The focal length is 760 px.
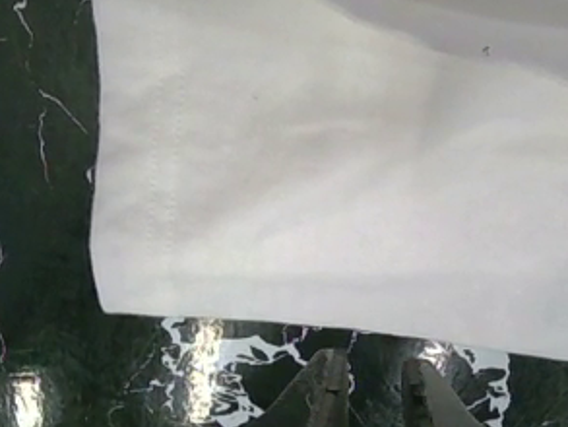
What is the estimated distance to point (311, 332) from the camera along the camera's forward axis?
25.5 cm

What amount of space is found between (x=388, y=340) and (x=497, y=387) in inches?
1.68

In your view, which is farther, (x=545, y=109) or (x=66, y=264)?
(x=66, y=264)

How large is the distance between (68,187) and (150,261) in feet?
0.111

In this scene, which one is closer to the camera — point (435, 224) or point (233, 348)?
point (435, 224)

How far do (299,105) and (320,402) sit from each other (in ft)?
0.319

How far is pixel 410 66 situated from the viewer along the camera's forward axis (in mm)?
186

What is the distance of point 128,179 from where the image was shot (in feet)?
0.710

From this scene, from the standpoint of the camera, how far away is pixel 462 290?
8.81 inches

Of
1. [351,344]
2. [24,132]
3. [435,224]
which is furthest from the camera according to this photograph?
[351,344]

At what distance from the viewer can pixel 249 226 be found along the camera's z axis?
0.219 meters

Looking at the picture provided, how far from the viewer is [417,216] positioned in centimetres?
20.7

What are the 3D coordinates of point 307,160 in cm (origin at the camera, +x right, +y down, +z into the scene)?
(0.7, -1.4, 20.2)

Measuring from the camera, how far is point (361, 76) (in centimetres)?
18.5

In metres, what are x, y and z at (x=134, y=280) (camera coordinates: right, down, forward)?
(-0.044, 0.020, 0.231)

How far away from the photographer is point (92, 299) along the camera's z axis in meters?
0.262

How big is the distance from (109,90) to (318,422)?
126 millimetres

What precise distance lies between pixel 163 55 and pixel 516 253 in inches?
4.28

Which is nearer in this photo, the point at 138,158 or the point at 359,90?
the point at 359,90

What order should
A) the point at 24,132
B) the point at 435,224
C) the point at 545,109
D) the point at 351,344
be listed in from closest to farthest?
the point at 545,109
the point at 435,224
the point at 24,132
the point at 351,344

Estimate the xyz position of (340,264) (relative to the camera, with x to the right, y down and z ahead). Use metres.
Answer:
(0.017, 0.015, 0.222)

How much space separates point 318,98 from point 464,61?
38 mm

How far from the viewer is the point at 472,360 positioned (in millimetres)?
247
